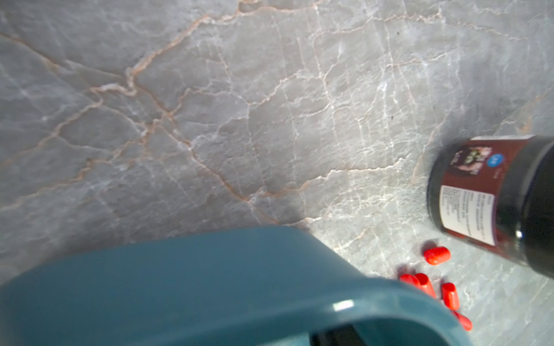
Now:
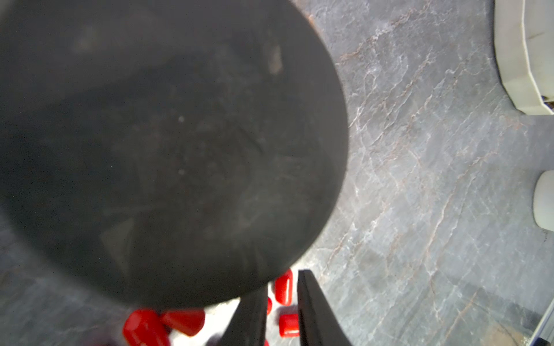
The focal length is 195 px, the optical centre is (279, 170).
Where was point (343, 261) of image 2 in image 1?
[487, 288]
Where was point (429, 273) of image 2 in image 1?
[525, 322]
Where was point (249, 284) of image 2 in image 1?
moved
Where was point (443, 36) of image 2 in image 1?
out of view
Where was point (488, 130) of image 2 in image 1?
out of view
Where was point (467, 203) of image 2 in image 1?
out of view
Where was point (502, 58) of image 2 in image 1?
out of view
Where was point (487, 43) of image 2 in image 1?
out of view
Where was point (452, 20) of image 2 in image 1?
out of view
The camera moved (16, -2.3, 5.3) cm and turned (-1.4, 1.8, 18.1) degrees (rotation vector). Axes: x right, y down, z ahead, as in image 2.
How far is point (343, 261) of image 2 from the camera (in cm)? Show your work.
Same point in image 1: (487, 288)
Lens distortion: small, but non-square pixels can throw off triangulation
Estimated depth ~ 12.9 cm
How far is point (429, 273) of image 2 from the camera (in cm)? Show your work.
Same point in image 1: (525, 322)
Lens distortion: small, but non-square pixels can throw off triangulation
Estimated depth ~ 16.3 cm
